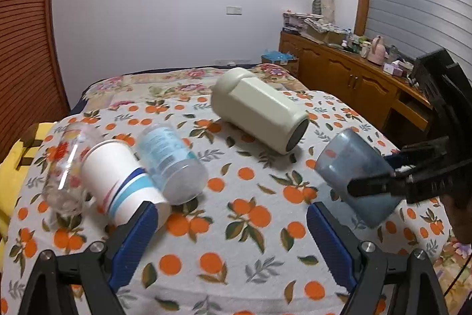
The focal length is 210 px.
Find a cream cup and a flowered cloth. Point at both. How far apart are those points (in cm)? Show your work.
Cream cup: at (258, 109), depth ≈ 26.6 cm
Flowered cloth: at (185, 82), depth ≈ 115.6 cm
Difference across the image ≈ 46.3 cm
Depth difference = 115.6 - 26.6 = 89.0 cm
Distance = sqrt(difference across the image^2 + depth difference^2) = sqrt(46.3^2 + 89.0^2) = 100.3 cm
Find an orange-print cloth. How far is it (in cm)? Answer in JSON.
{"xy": [235, 260], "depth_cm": 16.8}
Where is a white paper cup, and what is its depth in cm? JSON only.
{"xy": [118, 183], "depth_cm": 15.4}
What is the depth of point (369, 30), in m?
1.449
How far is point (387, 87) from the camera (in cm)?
106.5
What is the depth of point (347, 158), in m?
0.190
